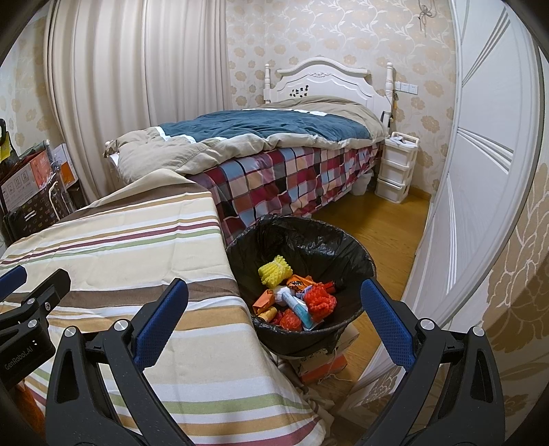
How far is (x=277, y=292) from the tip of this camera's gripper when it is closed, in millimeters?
304

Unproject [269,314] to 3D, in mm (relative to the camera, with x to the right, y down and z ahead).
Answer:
(-11, 177, 374)

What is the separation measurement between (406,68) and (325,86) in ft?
2.911

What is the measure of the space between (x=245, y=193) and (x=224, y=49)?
2.338 metres

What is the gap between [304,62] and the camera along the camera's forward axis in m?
1.832

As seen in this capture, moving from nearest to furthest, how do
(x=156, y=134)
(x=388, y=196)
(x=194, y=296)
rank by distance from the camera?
1. (x=194, y=296)
2. (x=156, y=134)
3. (x=388, y=196)

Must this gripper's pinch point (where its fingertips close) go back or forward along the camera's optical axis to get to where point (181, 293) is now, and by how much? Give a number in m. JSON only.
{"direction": "back", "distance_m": 0.032}

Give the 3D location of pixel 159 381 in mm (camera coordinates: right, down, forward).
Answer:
(-103, 142, 125)

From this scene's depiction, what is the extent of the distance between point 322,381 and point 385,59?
2375 mm

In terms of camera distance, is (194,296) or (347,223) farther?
(347,223)

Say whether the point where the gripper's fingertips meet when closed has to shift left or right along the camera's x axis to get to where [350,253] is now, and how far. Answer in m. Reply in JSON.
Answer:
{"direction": "right", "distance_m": 0.146}

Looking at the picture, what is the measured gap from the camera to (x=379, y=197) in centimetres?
172.4

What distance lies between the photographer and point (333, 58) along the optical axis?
5.446 ft

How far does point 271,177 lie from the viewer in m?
0.753

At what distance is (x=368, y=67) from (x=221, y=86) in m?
1.664

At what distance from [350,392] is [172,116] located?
8.268 feet

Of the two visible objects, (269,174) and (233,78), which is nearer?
(269,174)

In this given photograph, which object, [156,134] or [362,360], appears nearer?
[362,360]

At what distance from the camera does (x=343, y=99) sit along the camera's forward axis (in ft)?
5.402

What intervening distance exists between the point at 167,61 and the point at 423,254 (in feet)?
8.483

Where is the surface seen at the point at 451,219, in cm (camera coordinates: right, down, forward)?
(52.7, -0.5, 47.1)

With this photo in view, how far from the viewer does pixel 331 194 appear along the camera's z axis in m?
1.175

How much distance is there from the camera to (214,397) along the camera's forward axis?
0.400 ft

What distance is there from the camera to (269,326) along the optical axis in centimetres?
25.1

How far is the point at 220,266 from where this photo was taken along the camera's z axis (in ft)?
0.816

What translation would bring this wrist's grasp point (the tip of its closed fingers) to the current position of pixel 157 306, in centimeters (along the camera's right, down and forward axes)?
(-5.2, 0.1, -5.3)

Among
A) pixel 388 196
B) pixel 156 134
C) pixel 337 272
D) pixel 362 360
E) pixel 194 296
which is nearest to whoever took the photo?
pixel 194 296
